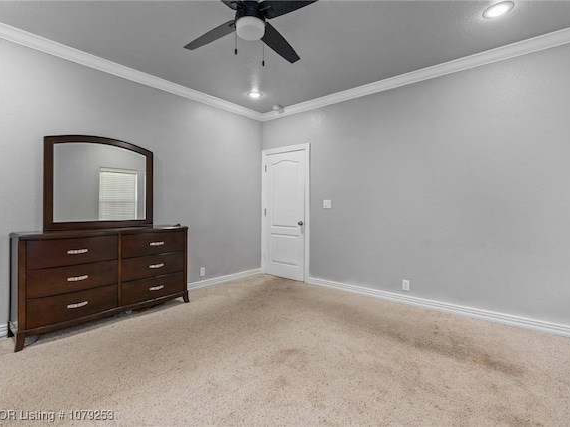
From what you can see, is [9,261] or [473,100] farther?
[473,100]

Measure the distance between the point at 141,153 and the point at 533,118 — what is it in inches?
160

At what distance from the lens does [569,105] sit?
103 inches

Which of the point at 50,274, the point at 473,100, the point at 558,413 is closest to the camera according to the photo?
the point at 558,413

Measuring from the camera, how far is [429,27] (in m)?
2.53

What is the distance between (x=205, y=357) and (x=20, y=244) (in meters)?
1.68

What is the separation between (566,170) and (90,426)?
398 cm

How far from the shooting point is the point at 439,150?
3.27 meters

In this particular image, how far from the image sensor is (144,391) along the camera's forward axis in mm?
1759

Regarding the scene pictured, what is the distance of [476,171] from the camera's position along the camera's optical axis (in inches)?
120

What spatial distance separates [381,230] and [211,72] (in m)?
2.80

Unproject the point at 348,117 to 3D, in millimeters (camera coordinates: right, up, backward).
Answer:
(866, 1309, -3969)

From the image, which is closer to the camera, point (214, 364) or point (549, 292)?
point (214, 364)

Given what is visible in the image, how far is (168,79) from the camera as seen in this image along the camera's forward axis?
3.53 meters

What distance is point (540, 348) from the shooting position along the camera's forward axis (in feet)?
7.86

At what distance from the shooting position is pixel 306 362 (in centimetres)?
212

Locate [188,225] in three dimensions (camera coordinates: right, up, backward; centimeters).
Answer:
(-132, -16, -390)

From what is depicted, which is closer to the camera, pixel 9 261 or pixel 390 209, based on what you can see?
pixel 9 261

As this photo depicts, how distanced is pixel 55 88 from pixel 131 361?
8.69 ft

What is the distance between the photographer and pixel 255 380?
1885mm

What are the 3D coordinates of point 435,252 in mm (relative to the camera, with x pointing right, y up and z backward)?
(1686, -435, -3296)

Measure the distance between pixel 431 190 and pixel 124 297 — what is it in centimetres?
346

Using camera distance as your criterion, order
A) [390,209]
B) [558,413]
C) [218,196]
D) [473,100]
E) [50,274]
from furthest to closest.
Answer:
[218,196]
[390,209]
[473,100]
[50,274]
[558,413]
